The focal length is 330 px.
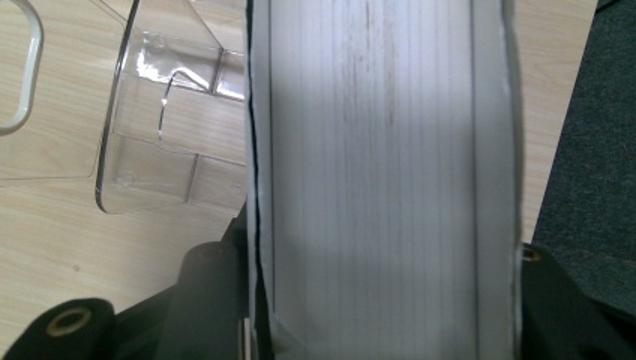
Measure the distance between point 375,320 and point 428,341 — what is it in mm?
11

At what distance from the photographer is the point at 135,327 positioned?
0.062 metres

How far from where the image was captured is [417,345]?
6.4 cm

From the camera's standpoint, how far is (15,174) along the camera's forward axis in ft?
0.988

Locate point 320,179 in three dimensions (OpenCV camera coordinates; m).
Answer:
(0.001, 0.000, 0.064)

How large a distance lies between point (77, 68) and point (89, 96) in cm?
2.8

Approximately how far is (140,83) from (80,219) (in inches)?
7.40

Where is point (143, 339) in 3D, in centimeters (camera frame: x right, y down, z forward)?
(-3.2, 3.0, 6.0)

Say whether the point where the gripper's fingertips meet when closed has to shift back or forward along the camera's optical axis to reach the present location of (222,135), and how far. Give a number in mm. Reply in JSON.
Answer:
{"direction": "forward", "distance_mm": 181}

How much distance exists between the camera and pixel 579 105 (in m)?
0.939

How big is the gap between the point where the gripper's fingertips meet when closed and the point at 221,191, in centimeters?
20.6

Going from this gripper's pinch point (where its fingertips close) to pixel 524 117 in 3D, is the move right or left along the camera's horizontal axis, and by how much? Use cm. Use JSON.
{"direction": "right", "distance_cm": 17.2}

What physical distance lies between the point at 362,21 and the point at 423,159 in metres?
0.029

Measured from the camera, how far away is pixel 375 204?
63mm

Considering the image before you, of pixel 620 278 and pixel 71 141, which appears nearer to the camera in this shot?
pixel 71 141

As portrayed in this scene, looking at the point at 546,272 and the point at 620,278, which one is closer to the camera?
the point at 546,272

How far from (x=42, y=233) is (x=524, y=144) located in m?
0.446

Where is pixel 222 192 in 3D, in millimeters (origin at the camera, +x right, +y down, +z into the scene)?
(-86, 12, 295)

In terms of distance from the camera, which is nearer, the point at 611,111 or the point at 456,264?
the point at 456,264

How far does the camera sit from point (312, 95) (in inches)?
2.48

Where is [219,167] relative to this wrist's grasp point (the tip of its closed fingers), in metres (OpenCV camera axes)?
(-0.097, -0.018, 0.182)

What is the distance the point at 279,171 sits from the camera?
0.065 metres

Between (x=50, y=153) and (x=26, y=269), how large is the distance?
0.111 metres

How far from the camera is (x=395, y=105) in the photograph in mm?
62

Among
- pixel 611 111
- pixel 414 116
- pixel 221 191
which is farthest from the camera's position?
pixel 611 111

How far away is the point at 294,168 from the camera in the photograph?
0.064 metres

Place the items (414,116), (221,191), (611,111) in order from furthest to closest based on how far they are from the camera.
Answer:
(611,111) > (221,191) > (414,116)
